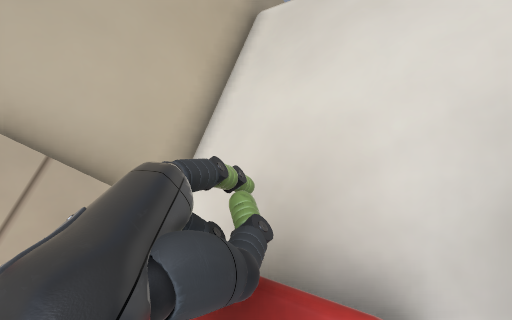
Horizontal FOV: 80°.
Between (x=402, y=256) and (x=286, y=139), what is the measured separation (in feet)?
0.539

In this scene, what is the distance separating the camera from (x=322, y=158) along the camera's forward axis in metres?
0.293

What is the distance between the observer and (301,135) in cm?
32.2

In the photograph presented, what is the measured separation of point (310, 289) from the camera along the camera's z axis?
0.239 meters

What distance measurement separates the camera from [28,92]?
0.280 meters

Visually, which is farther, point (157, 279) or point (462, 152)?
point (462, 152)

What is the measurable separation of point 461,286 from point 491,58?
0.182 metres

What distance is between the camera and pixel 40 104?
0.288 metres

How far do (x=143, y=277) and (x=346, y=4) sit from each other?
407 millimetres

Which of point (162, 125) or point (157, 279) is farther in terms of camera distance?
point (162, 125)

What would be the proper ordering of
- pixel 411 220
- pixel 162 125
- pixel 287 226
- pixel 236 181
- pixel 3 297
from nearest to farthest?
pixel 3 297, pixel 236 181, pixel 411 220, pixel 287 226, pixel 162 125

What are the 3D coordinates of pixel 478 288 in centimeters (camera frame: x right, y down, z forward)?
(13.3, 7.7, 18.3)

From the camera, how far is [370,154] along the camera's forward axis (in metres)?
0.266

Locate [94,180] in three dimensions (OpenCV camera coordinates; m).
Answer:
(-0.164, 0.021, 0.310)

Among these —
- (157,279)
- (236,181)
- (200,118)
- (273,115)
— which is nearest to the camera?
(157,279)

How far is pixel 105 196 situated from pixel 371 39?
0.322 m

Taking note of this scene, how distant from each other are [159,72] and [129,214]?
324mm

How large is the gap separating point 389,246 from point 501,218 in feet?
0.229

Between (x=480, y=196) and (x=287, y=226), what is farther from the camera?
(x=287, y=226)

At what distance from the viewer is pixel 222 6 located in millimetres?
462

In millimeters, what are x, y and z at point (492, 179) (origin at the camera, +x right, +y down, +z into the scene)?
(159, 13, 205)

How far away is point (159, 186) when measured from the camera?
11.6 cm

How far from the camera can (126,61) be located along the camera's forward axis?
1.150 feet
